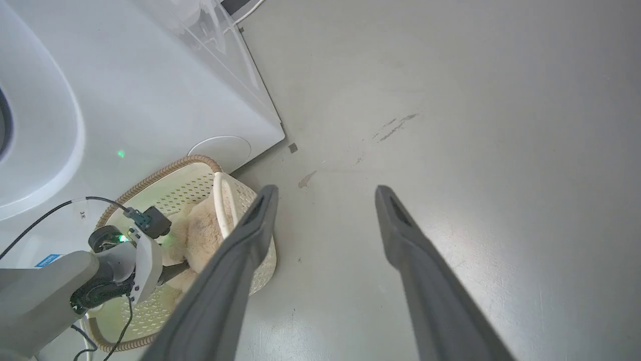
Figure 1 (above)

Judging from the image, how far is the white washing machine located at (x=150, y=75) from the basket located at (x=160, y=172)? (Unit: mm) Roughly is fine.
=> approximately 182 millimeters
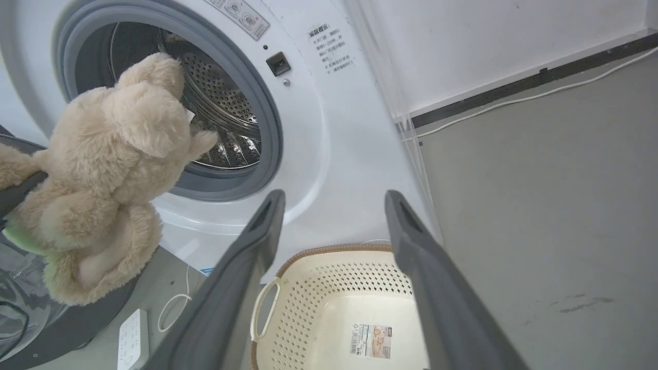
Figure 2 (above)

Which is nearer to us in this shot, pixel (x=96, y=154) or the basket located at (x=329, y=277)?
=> pixel (x=96, y=154)
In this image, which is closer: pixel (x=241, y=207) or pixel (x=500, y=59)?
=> pixel (x=241, y=207)
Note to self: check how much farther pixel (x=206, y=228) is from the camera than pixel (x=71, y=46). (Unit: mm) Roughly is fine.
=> approximately 239 millimeters
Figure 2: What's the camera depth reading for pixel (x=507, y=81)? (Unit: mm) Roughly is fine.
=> approximately 694 millimeters
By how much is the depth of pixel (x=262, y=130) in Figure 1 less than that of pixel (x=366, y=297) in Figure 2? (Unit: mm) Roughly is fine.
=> 112 millimeters
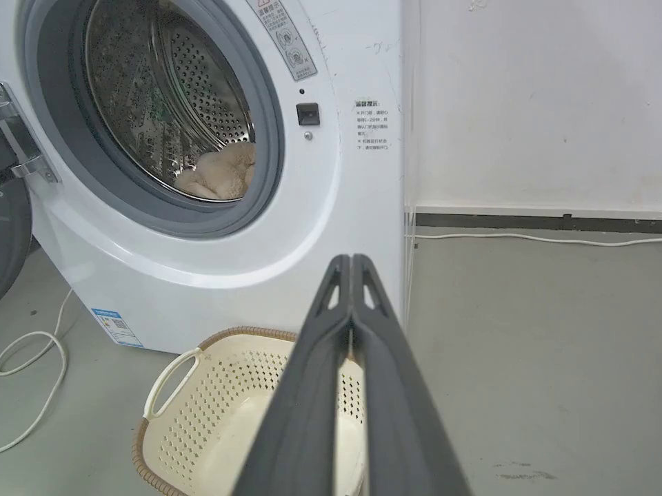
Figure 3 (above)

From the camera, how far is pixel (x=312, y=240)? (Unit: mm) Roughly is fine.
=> approximately 444 millimeters
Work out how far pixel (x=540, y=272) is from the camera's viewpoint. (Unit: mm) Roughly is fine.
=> approximately 782 millimeters
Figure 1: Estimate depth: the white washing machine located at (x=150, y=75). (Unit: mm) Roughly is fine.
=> approximately 302 millimeters
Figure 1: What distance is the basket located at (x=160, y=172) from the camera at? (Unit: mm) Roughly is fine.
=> approximately 431 millimeters
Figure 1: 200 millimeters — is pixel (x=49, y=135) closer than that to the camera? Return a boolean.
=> false
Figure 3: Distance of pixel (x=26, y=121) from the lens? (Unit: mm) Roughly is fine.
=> approximately 478 millimeters
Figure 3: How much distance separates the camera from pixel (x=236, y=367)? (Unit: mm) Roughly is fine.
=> approximately 595 millimeters
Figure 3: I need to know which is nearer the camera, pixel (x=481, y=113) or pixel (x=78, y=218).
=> pixel (x=78, y=218)
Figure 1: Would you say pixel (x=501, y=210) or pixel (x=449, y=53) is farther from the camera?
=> pixel (x=449, y=53)
